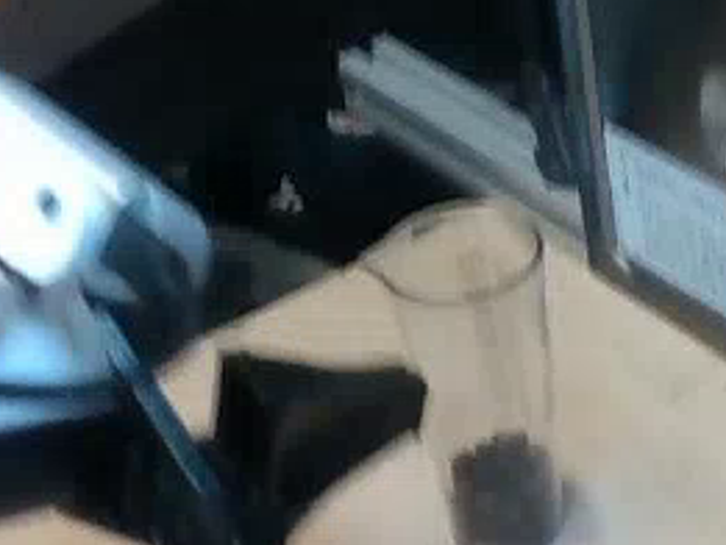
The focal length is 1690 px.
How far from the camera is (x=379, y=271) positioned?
1.762ft

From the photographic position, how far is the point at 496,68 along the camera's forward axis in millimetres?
1120

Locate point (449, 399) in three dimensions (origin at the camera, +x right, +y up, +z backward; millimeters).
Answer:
(27, -40, -532)

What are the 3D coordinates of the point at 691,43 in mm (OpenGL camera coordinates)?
(47, 33, -244)

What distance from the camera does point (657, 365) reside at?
63.9 cm

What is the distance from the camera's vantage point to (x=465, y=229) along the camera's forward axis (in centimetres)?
55.8

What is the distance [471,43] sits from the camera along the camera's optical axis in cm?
115.7

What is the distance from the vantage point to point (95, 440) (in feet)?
1.410

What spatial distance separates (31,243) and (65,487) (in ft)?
0.279

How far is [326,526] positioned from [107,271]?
0.805 ft

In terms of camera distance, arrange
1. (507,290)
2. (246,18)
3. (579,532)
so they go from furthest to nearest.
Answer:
1. (246,18)
2. (579,532)
3. (507,290)

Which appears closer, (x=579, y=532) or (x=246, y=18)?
(x=579, y=532)

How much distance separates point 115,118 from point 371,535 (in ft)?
1.636

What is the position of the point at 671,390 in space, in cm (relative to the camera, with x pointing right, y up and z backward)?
(11.4, -4.4, -62.6)

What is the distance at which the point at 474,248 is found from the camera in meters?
0.559

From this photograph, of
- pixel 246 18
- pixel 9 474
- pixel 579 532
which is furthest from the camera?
pixel 246 18

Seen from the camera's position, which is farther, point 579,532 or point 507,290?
point 579,532

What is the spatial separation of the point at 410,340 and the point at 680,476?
0.122 m

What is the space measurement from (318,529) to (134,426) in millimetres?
189

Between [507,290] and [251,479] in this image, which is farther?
[507,290]

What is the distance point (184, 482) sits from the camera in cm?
40.7

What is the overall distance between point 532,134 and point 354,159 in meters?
1.204

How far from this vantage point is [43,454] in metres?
0.421
